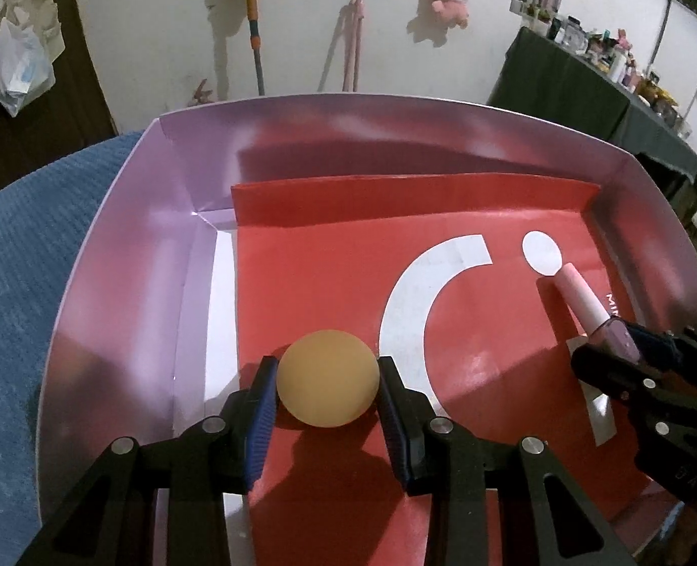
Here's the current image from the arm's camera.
If I'm looking through this camera, how far away is pixel [466, 137]? Tell me briefly.
=> 14.6 cm, roughly.
Distance of pixel [408, 309] from the lens? Tell me briefly.
=> Roughly 14.5 cm from the viewpoint.
What's the camera depth reading for pixel [76, 213]? Answer in a sentence.
=> It's 16.3 cm away.
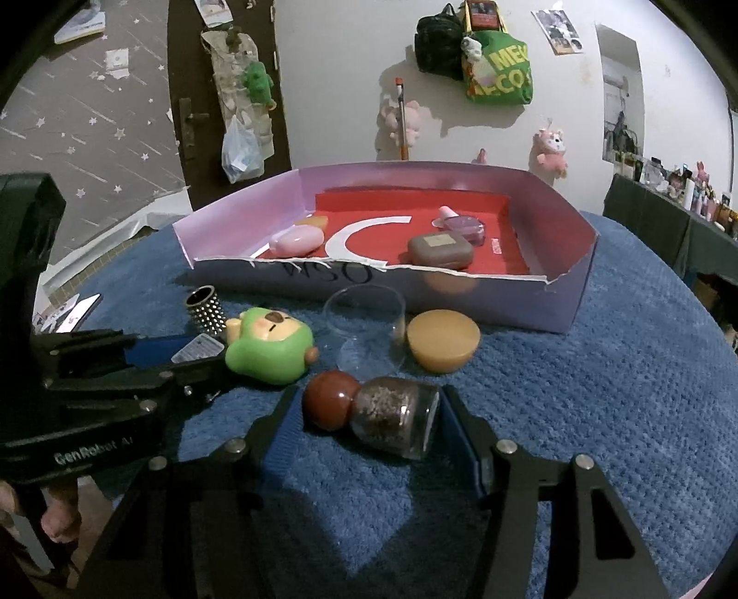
If I'm looking through this camera, how far away is pixel [373, 490]? Tell me briefly.
=> 9.5 cm, roughly.
Distance of pixel [508, 138] from the lens? Tell me briefly.
=> Roughly 106.8 cm from the viewpoint.
What's the camera depth reading for pixel [386, 206]? Answer in a sentence.
=> It's 34.5 cm away.
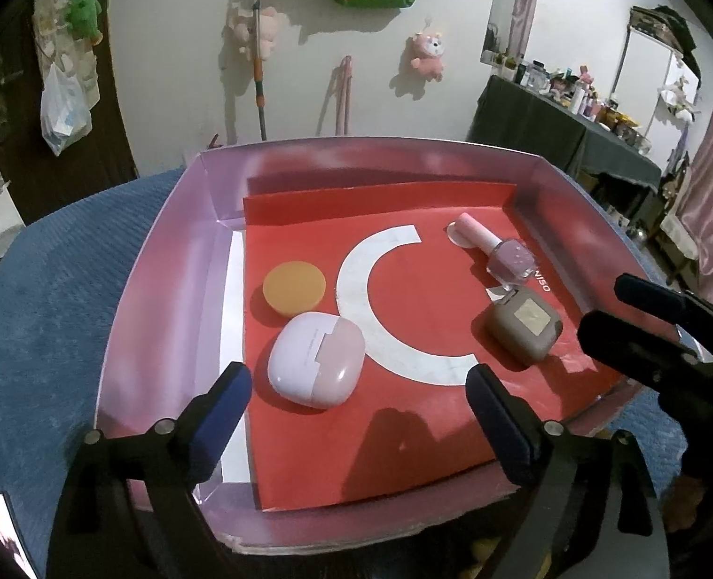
If I'm looking through this camera, how far away is pixel [194, 124]? Tell me briefly.
=> 103.2 cm, roughly.
Distance of pixel [144, 361] from the lens? Tell me briefly.
=> Roughly 10.2 cm from the viewpoint.
What's the camera depth reading for pixel [518, 123]? Answer in a sentence.
=> It's 106.3 cm away.
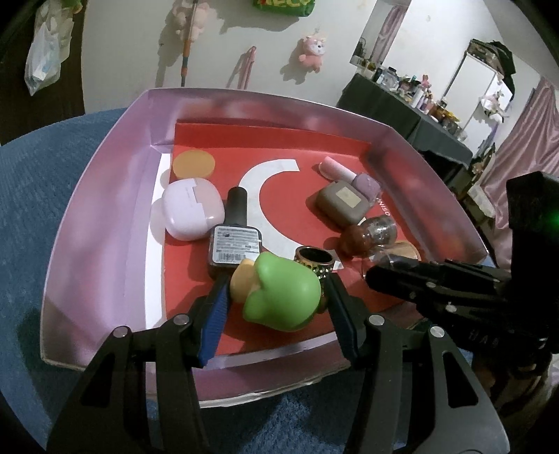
If I'm looking through this camera, how far away is pixel [335, 349]? Tell me briefly.
=> 12.3 cm, roughly.
Distance of pixel [390, 346] from the lens? Tell me briefly.
=> Roughly 5.7 cm from the viewpoint.
What's the camera depth reading for pixel [317, 310]? Answer in a sentence.
=> It's 10.3 cm away.
